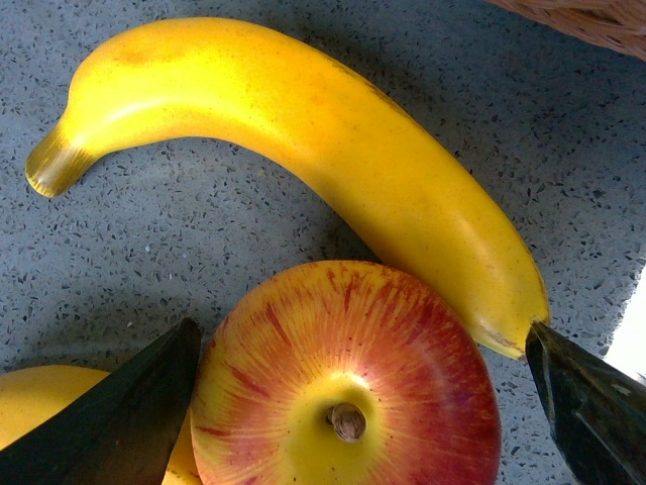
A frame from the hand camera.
The up/down move of the end effector in its own frame that lines it up with the banana basket seen at (x=613, y=24) is 7 cm up.
To reach the banana basket seen at (x=613, y=24), the hand has to go right.
The straight-line distance between the gripper tips and the red apple seen at (x=341, y=374) is 2 cm.
The distance between the lens and the banana basket seen at (x=613, y=24) is 14 cm.
